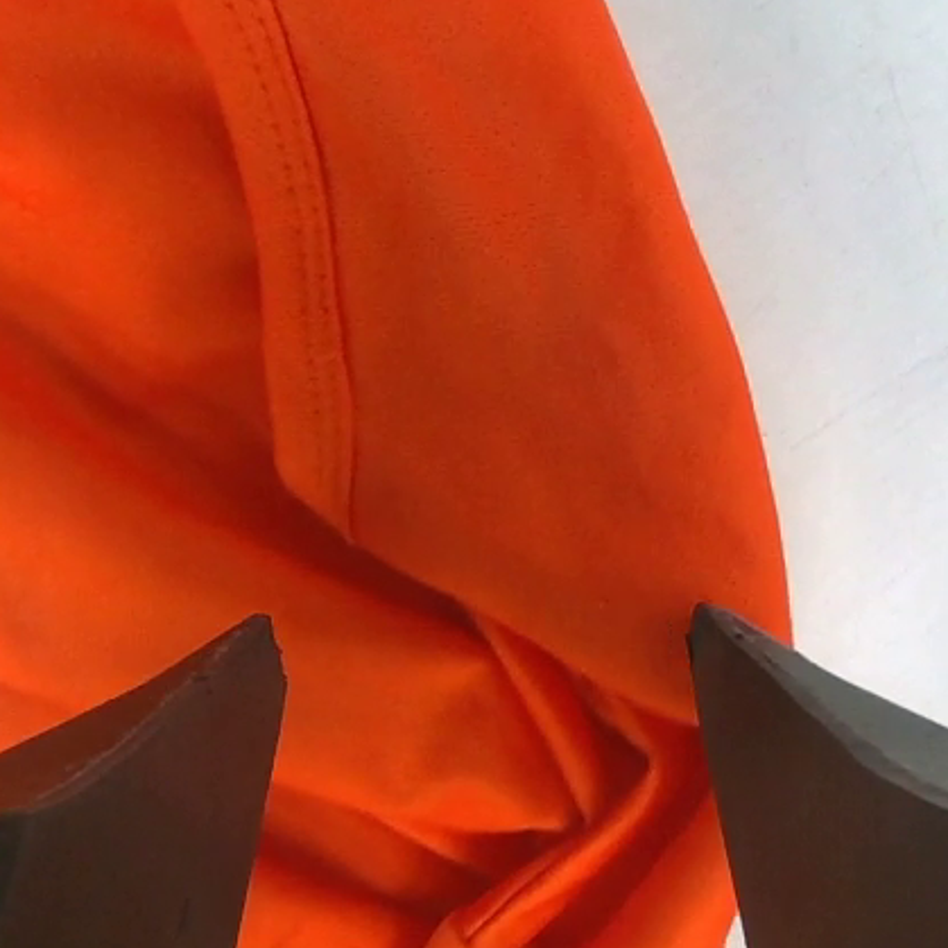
distance camera to the orange t-shirt at (62, 270) (m) = 0.159
the orange t-shirt at (62, 270) left/right from fingers (m) = 0.076 left
